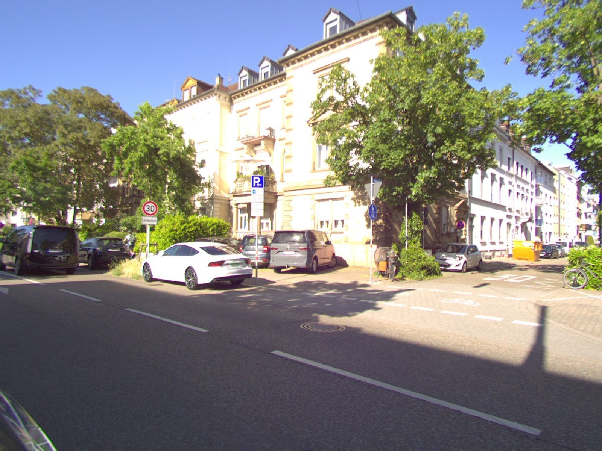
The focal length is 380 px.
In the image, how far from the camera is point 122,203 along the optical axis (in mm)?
42702

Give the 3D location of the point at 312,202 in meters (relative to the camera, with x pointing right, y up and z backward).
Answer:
(0.72, 1.38, -23.01)

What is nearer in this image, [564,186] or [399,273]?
[399,273]

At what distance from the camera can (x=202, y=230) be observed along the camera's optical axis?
24.1 m

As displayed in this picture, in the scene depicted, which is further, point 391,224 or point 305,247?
point 391,224

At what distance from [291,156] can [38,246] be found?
1466 centimetres

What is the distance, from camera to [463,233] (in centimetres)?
2623

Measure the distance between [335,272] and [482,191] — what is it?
818 inches

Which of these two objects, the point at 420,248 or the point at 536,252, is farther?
the point at 536,252

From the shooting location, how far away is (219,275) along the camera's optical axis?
11.0 m

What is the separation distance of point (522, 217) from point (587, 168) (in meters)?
31.5

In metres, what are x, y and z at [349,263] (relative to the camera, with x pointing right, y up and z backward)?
(2.59, -1.94, -19.89)

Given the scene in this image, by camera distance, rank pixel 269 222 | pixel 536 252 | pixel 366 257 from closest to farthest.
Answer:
pixel 366 257
pixel 269 222
pixel 536 252

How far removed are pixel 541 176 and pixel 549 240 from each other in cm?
1134

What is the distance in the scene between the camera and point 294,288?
40.7ft

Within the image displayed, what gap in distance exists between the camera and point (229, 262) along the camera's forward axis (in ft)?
37.2

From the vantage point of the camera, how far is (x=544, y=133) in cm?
1453

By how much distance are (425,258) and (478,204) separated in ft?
60.5

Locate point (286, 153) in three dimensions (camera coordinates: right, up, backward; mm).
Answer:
(-897, 4611, -24647)

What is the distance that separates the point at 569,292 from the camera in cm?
1221

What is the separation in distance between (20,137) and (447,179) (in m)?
30.7

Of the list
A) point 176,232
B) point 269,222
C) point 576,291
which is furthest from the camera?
point 269,222

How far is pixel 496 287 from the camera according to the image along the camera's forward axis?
43.9 ft
